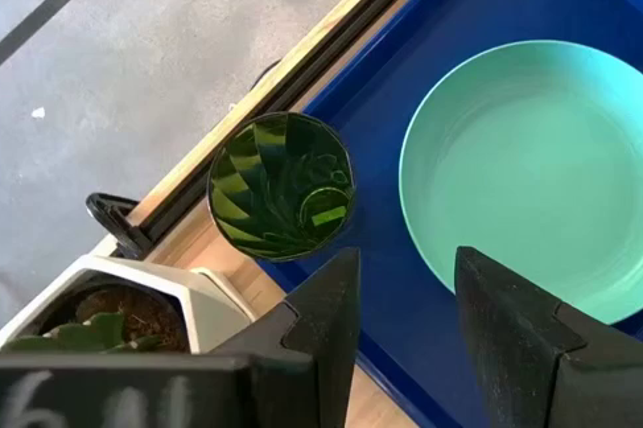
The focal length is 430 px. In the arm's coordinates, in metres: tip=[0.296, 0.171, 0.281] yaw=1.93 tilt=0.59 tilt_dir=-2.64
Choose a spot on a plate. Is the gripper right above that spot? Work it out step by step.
Plate: at (555, 178)
Going straight down, the gripper lands at: (417, 288)
Error right in the image: about 0.130 m
Error up in the image: about 0.100 m
Image right, in the arm's axes = (cos(yaw), sin(yaw)) = (cos(1.93), sin(1.93)) = (-0.352, 0.936)
Image up, in the arm's axes = (-sin(yaw), cos(yaw)) = (-0.936, -0.352)
Move = error right * image right + error up * image up = 0.130 * (-0.352, 0.936) + 0.100 * (-0.936, -0.352) = (-0.139, 0.086) m
Goal = tip + move = (0.296, 0.171) + (-0.139, 0.086) = (0.157, 0.257) m
Length of the move = sqrt((-0.139)^2 + 0.086^2) = 0.163 m
Lined up (within 0.02 m)? 0.163 >= 0.02, so no
